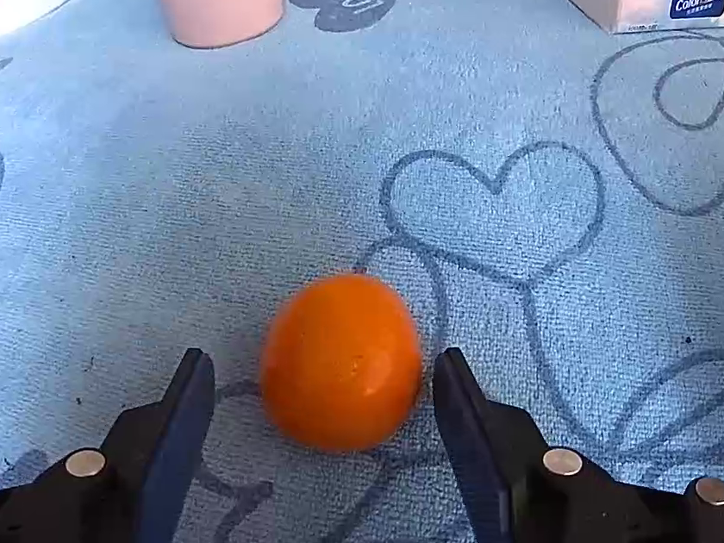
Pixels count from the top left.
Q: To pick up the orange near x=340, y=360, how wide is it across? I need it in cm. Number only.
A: 3.6
